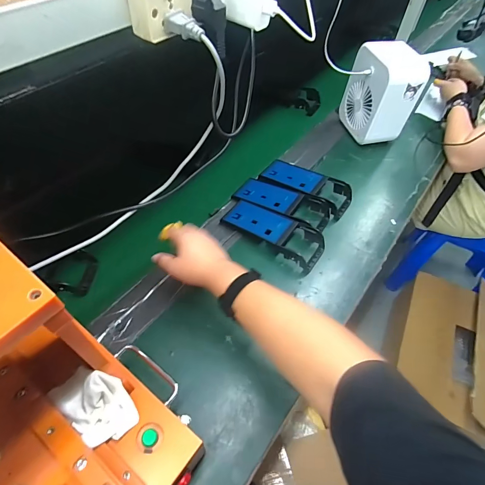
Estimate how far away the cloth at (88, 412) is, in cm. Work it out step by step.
Opposite edges: (72, 374), (122, 436)
Real size ≈ 8.6 cm
Size in pixels = √((122 - 72)² + (436 - 374)²) = 80 px
Focal length ≈ 330 px
Depth = focal length × real size / size in pixels = 330 × 8.6 / 80 = 35.5 cm
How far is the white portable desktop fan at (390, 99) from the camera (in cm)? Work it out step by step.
Opposite edges: (406, 43), (355, 142)
Real size ≈ 29.5 cm
Size in pixels = √((406 - 355)² + (142 - 43)²) = 111 px
Depth = focal length × real size / size in pixels = 330 × 29.5 / 111 = 87.7 cm
